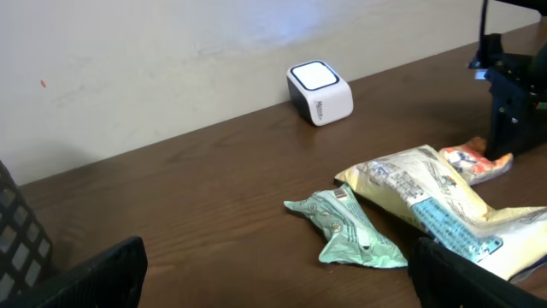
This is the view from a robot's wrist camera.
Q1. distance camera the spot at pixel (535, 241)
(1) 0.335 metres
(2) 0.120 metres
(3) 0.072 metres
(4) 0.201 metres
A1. 4

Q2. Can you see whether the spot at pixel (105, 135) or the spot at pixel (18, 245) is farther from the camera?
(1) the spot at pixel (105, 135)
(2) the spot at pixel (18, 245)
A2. 1

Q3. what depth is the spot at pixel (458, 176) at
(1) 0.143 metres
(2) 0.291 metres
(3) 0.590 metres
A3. 2

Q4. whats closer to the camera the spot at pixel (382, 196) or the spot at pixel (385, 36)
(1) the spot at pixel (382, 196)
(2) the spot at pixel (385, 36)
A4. 1

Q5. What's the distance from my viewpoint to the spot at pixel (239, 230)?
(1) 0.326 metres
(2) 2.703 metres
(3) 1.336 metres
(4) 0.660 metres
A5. 1

